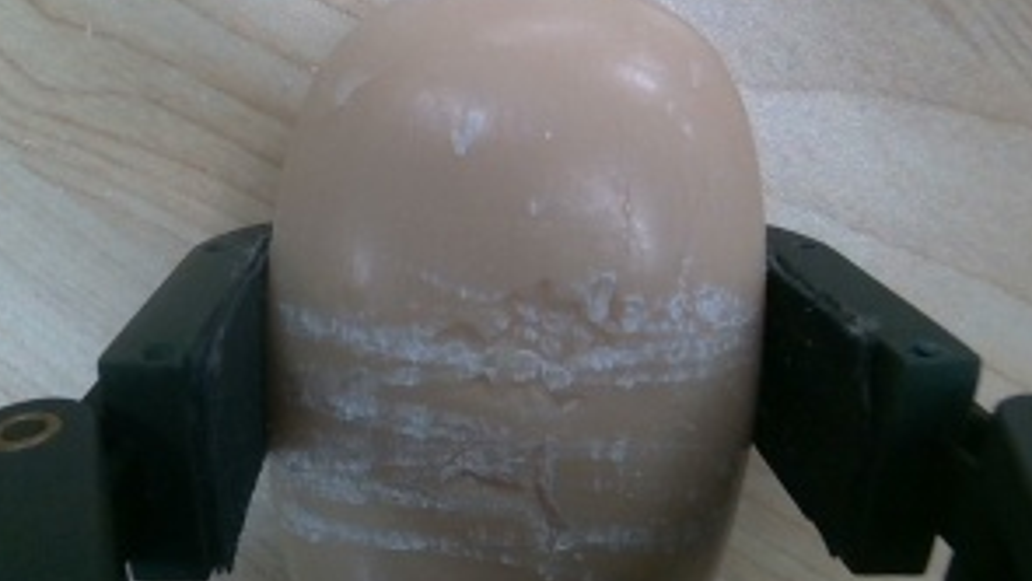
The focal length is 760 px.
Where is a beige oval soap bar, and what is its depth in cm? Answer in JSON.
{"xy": [519, 239], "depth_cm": 7.4}
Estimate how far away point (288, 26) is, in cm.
10.1
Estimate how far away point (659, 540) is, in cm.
8.0
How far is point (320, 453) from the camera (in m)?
0.08
